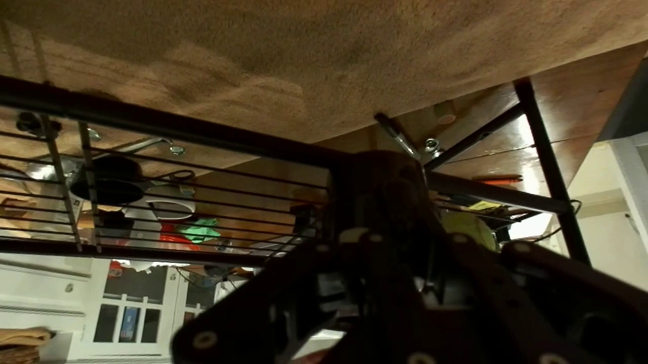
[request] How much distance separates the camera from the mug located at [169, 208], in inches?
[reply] 24.2 inches
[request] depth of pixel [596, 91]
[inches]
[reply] 16.3 inches
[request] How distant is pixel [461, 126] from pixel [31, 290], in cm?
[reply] 185.3 centimetres
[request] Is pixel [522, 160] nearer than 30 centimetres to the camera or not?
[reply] no
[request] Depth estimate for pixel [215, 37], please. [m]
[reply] 0.319 metres
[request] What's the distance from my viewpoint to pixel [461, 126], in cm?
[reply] 47.6 centimetres
